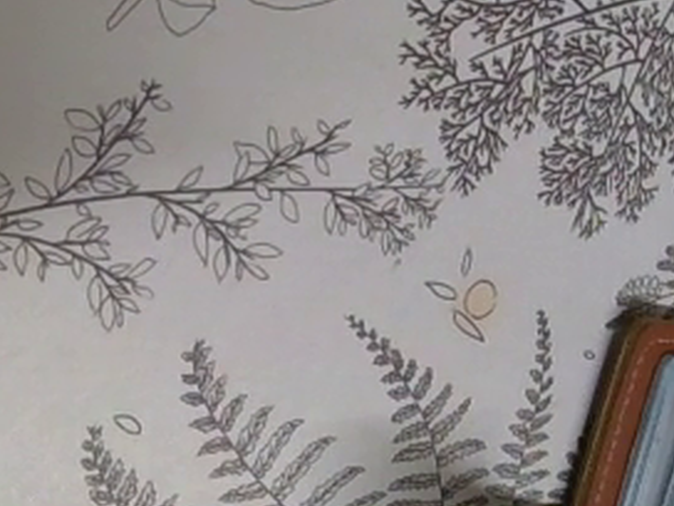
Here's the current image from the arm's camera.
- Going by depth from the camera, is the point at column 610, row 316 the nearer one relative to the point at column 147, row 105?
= No.
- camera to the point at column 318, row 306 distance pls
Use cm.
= 15.7
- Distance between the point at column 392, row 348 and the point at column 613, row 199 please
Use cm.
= 5.4
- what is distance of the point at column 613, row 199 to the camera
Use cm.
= 19.0
